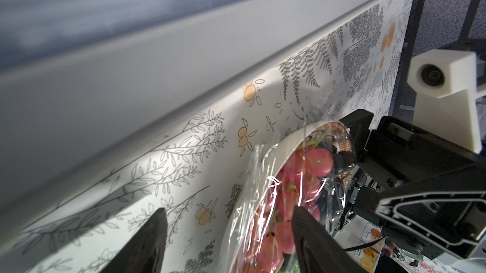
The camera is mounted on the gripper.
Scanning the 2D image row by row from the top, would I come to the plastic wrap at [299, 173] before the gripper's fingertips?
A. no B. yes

B

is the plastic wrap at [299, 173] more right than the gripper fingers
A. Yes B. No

A

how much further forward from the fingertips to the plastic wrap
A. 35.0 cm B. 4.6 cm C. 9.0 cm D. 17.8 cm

B

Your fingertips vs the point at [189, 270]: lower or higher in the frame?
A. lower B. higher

B

